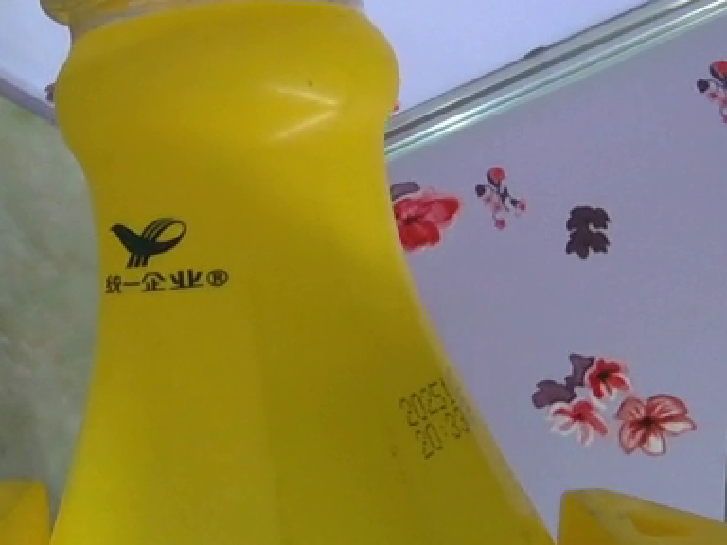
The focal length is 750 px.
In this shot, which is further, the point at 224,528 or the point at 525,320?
the point at 525,320

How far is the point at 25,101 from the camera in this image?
615 millimetres

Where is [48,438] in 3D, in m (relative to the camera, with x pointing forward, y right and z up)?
(0.508, -0.222, -0.117)

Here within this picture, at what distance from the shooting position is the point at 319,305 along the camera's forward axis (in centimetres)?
7.9

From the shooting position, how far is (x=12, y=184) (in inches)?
22.10

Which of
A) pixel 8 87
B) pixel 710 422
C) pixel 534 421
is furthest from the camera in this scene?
pixel 534 421

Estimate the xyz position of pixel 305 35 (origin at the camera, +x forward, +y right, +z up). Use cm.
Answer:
(8.1, -0.6, 2.6)

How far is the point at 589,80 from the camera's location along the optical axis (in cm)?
82.4

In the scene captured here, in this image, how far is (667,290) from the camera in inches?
29.90

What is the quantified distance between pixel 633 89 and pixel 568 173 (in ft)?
0.359

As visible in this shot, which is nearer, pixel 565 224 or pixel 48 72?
pixel 48 72

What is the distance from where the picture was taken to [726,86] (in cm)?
77.7

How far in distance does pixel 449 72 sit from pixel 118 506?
0.780m

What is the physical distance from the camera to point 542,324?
2.601ft

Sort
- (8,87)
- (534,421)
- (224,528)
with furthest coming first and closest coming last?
(534,421), (8,87), (224,528)

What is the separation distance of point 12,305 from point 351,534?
510 millimetres

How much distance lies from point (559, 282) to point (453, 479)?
2.435 ft

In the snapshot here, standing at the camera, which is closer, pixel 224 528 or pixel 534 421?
pixel 224 528

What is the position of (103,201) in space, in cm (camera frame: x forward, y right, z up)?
(8.1, -2.9, 0.8)

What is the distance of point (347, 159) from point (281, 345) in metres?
0.023

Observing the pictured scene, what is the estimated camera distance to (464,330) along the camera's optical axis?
0.819 meters

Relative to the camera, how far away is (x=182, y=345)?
7.6 centimetres
